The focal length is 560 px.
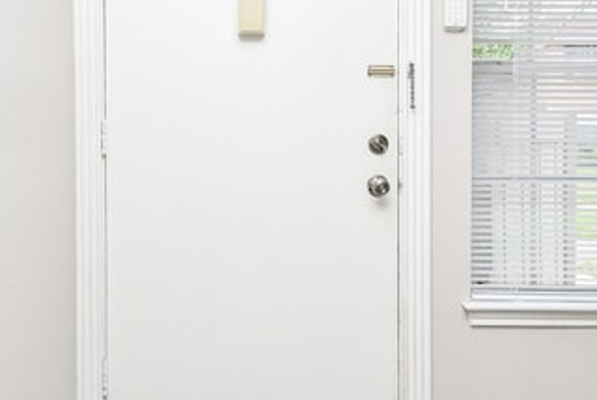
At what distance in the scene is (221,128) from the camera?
1.73 meters

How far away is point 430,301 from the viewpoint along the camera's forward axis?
72.7 inches

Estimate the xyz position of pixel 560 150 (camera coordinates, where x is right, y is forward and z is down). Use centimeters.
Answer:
(82, 185, -17)

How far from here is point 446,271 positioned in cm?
185

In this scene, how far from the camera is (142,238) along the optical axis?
1.75 meters

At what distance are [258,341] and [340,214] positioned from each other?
1.55 ft

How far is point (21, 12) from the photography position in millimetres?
1236

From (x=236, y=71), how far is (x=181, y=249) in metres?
0.58

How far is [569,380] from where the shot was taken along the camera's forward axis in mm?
1922

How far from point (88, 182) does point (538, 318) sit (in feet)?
4.79

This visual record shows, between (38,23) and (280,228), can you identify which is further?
(280,228)

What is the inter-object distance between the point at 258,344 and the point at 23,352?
0.72 metres

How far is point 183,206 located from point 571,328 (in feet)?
4.18

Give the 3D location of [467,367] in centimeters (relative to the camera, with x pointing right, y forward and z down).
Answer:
(52, 189, 51)

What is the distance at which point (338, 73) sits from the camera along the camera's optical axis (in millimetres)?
1735

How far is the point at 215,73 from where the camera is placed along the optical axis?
170 centimetres

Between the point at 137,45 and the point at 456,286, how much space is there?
1.25 meters

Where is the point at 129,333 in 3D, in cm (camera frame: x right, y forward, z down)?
(-53, 179, 41)

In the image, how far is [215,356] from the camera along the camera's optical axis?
182 centimetres

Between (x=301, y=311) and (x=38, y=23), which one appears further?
(x=301, y=311)
